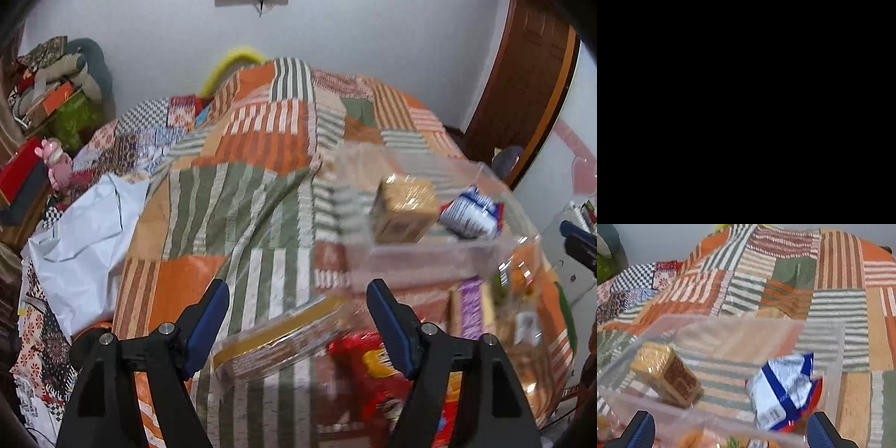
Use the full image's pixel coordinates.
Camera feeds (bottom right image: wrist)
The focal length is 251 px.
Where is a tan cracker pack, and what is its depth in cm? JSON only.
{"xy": [667, 375], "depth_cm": 26.0}
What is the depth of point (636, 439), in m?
0.088
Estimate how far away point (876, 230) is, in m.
1.219
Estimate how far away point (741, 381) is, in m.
0.323
